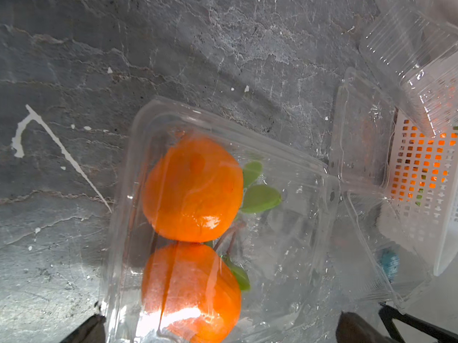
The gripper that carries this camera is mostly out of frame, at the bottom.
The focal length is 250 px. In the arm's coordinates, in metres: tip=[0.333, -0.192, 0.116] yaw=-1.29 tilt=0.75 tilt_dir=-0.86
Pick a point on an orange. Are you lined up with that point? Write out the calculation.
Orange: pixel (192, 296)
Spot straight below the gripper: (129, 248)
Error right in the image ≈ 0.012 m
Error up in the image ≈ -0.010 m
Image right, in the arm's axes = (cos(yaw), sin(yaw)) = (cos(-1.29), sin(-1.29)) = (0.277, -0.961)
Image up, in the arm's axes = (-sin(yaw), cos(yaw)) = (0.961, 0.277)
Move = error right × image right + error up × image up = 0.012 × (0.277, -0.961) + (-0.010) × (0.961, 0.277) = (-0.006, -0.014) m
Goal = tip + move = (0.333, -0.192) + (-0.006, -0.014) = (0.327, -0.206) m
Distance to move = √((-0.006)² + (-0.014)²) = 0.015 m
Lined up (within 0.02 m)? 0.015 < 0.02, so yes
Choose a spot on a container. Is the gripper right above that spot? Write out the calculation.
Container: pixel (274, 241)
Spot straight below the gripper: (129, 248)
Error right in the image ≈ 0.160 m
Error up in the image ≈ -0.034 m (as if seen from straight overhead; perspective puts the point's pixel above the landing spot)
Image right, in the arm's axes = (cos(yaw), sin(yaw)) = (cos(-1.29), sin(-1.29)) = (0.277, -0.961)
Image up, in the arm's axes = (-sin(yaw), cos(yaw)) = (0.961, 0.277)
Move = error right × image right + error up × image up = 0.160 × (0.277, -0.961) + (-0.034) × (0.961, 0.277) = (0.012, -0.163) m
Goal = tip + move = (0.333, -0.192) + (0.012, -0.163) = (0.345, -0.355) m
Distance to move = √(0.012² + (-0.163)²) = 0.163 m
Lined up (within 0.02 m)? 0.163 ≥ 0.02, so no
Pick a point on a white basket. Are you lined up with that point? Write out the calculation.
White basket: pixel (435, 166)
Spot straight below the gripper: (129, 248)
Error right in the image ≈ 0.444 m
Error up in the image ≈ 0.033 m
Image right, in the arm's axes = (cos(yaw), sin(yaw)) = (cos(-1.29), sin(-1.29)) = (0.277, -0.961)
Image up, in the arm's axes = (-sin(yaw), cos(yaw)) = (0.961, 0.277)
Move = error right × image right + error up × image up = 0.444 × (0.277, -0.961) + 0.033 × (0.961, 0.277) = (0.155, -0.418) m
Goal = tip + move = (0.333, -0.192) + (0.155, -0.418) = (0.488, -0.610) m
Distance to move = √(0.155² + (-0.418)²) = 0.446 m
Lined up (within 0.02 m)? 0.446 ≥ 0.02, so no
